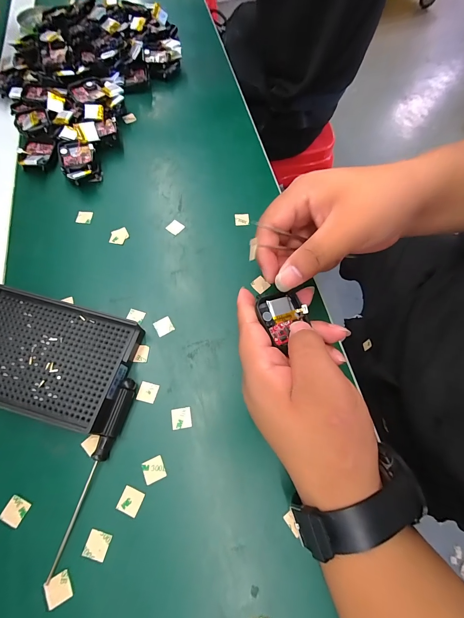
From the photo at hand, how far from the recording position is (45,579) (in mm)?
186

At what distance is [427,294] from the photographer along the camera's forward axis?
0.35m

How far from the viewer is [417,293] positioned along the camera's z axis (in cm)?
38.0

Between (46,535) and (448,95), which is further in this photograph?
(448,95)

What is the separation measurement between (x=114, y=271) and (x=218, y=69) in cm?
36.8

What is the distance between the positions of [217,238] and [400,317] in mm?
294

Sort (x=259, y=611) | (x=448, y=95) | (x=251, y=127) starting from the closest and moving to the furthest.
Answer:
(x=259, y=611) → (x=251, y=127) → (x=448, y=95)

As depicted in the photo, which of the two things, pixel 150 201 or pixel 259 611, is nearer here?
pixel 259 611

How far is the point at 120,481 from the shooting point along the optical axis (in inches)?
8.18

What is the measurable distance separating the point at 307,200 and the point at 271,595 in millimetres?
271

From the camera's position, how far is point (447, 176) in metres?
0.21

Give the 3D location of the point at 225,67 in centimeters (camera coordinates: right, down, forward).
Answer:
(-0.9, -37.0, 43.0)

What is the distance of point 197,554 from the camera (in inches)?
7.60

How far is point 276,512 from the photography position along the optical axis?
0.20 m

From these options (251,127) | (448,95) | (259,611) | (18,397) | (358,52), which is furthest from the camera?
(448,95)

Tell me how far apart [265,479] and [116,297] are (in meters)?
0.20

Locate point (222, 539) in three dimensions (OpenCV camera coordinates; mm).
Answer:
(-7, 162, 197)

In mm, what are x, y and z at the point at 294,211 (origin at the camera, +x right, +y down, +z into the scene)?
(47, -72, 208)

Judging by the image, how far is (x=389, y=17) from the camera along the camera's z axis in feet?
5.94

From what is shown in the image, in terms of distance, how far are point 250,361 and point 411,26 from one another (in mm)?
2833

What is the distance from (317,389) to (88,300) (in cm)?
22.1

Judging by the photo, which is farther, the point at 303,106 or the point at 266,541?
the point at 303,106

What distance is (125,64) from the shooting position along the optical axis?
1.264 ft
